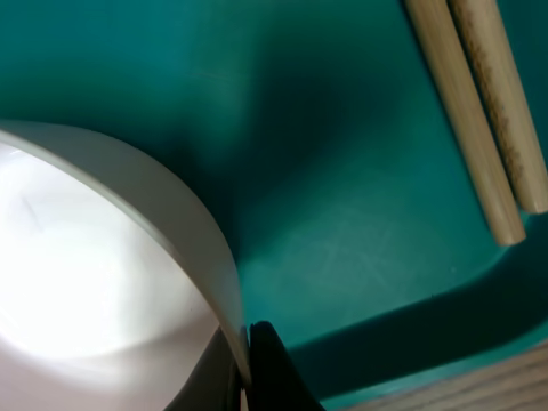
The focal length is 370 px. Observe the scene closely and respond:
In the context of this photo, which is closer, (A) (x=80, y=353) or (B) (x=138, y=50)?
(B) (x=138, y=50)

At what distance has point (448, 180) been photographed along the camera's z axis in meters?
0.10

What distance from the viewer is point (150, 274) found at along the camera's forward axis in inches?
4.18

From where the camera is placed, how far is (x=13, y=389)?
0.360 feet

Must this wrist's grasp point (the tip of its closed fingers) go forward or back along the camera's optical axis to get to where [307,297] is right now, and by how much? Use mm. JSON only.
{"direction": "forward", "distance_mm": 24}

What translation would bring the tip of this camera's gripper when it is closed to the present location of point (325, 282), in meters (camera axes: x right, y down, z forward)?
(0.024, -0.010, 0.021)

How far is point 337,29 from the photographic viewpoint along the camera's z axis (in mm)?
87

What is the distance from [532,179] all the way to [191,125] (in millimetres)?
86

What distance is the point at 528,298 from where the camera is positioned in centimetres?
10.6

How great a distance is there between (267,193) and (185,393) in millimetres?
58

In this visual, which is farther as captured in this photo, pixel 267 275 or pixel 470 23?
pixel 267 275

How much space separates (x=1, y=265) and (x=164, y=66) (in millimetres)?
78

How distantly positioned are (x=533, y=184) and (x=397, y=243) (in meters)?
0.04

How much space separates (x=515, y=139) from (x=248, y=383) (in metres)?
0.08

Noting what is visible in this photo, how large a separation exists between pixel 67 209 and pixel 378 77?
0.291ft

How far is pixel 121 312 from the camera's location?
112 millimetres

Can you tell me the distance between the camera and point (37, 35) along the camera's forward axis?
0.09 m

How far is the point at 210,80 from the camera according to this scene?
0.09 meters

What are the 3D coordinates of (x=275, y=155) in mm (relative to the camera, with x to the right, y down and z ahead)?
(0, -13, 100)

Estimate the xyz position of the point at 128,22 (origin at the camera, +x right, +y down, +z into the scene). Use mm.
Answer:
(-35, -45, 87)

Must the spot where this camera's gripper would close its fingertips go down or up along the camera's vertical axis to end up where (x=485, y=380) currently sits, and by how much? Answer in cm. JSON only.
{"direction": "down", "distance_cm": 2.6}

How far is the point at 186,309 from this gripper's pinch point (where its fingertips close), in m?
0.02

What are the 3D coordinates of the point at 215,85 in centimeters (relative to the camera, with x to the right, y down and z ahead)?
(-1.5, -3.1, 9.3)

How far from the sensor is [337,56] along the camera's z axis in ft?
0.29
